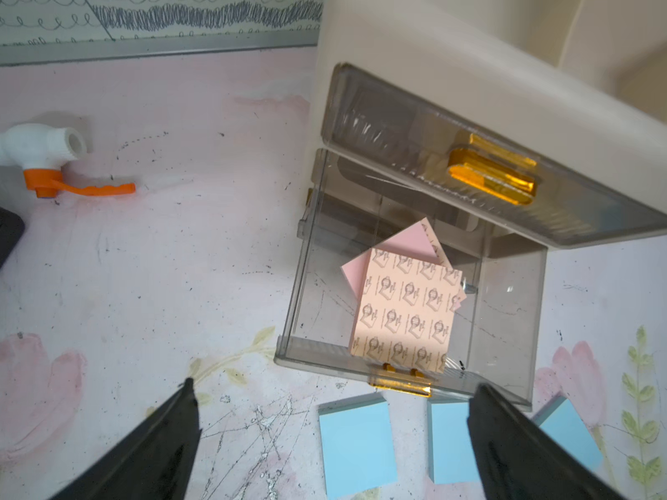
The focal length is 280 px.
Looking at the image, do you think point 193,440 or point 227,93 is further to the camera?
point 227,93

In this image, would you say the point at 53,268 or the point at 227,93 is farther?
the point at 227,93

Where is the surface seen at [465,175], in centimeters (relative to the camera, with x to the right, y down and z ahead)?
(7.0, -3.7, 14.6)

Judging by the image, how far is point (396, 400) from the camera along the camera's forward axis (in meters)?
0.327

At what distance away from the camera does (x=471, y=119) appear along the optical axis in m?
0.121

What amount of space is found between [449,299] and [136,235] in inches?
12.69

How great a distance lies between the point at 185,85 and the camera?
13.38 inches

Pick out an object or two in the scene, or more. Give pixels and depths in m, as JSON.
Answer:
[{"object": "pink sticky notes", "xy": [405, 312], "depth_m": 0.221}, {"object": "orange handle", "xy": [99, 190], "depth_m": 0.291}]

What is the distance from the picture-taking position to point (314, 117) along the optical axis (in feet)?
0.528

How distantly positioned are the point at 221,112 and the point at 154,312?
0.753 feet

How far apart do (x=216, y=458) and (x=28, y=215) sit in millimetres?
305

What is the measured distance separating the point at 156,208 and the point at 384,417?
1.090 ft

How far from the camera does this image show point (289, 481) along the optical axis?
0.298m

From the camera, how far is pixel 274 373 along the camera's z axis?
1.019ft

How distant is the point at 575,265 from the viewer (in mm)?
393

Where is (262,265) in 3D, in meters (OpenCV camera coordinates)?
(-0.081, 0.016, 0.325)

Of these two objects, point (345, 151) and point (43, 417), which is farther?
point (43, 417)

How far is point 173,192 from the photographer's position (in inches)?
12.60
